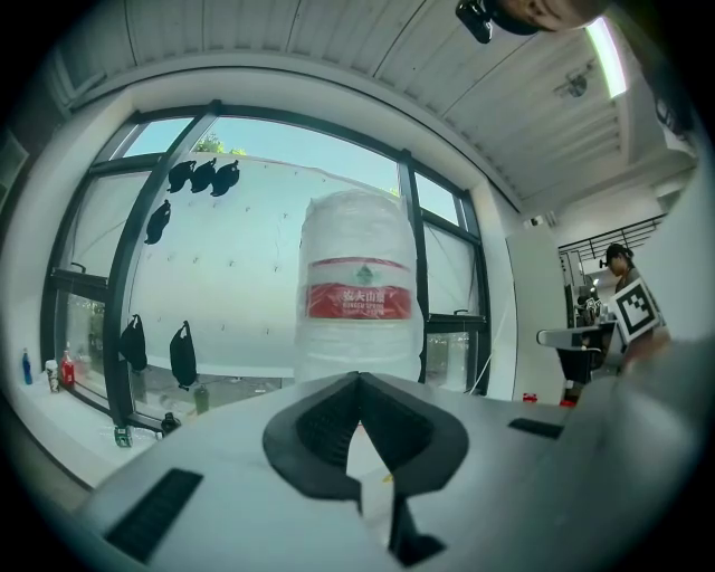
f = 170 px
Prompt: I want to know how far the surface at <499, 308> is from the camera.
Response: roughly 130.9 cm

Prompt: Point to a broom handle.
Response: I'd need a view that shows the broom handle, and this one doesn't.

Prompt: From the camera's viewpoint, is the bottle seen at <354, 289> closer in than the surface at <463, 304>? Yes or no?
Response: yes

